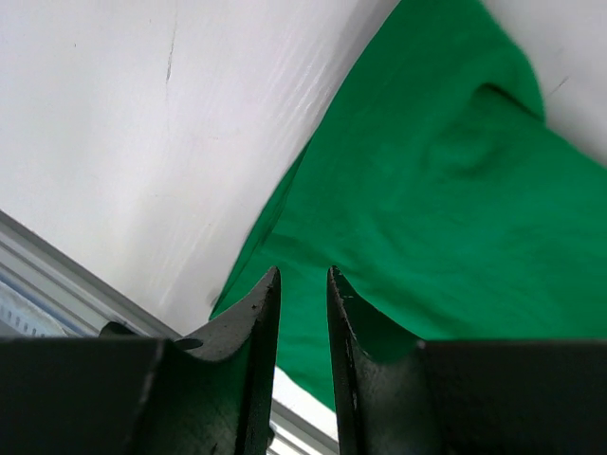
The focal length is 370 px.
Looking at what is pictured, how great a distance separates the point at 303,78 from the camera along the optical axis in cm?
21.2

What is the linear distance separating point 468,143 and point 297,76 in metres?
0.10

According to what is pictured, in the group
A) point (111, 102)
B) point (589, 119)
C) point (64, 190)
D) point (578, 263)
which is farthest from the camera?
point (64, 190)

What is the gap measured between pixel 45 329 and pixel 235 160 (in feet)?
1.07

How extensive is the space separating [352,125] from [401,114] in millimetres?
28

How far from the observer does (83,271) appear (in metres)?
0.35

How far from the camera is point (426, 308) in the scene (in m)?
0.25

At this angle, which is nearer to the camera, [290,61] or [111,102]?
[290,61]

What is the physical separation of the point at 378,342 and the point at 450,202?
16.1 cm

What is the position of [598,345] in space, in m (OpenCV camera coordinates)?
(0.028, 0.011, 0.034)

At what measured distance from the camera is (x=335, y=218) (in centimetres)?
24.2

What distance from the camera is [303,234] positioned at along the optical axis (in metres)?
0.26

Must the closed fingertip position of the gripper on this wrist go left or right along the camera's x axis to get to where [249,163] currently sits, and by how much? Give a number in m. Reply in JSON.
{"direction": "left", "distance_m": 0.033}

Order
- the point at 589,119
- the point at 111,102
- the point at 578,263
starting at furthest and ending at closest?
the point at 111,102 → the point at 578,263 → the point at 589,119

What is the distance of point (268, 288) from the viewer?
0.12 m

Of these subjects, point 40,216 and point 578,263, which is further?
point 40,216

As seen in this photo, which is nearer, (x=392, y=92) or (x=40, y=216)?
(x=392, y=92)

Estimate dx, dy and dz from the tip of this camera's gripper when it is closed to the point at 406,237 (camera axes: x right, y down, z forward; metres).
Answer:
(0.068, -0.011, 0.083)

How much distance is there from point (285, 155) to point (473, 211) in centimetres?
11.9

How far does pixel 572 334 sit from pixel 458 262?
0.08 metres

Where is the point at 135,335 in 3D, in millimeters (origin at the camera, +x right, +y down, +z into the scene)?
(-166, 108, 367)

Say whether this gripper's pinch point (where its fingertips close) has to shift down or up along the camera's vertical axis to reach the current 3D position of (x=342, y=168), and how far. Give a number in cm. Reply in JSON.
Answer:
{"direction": "up", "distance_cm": 5.3}

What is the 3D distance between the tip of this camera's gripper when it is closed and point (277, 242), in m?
0.12

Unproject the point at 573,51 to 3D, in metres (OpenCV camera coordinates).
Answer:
(0.128, -0.082, 0.171)

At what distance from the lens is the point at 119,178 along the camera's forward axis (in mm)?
287

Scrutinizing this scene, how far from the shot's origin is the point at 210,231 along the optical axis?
28.4 centimetres

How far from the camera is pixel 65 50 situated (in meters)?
0.25
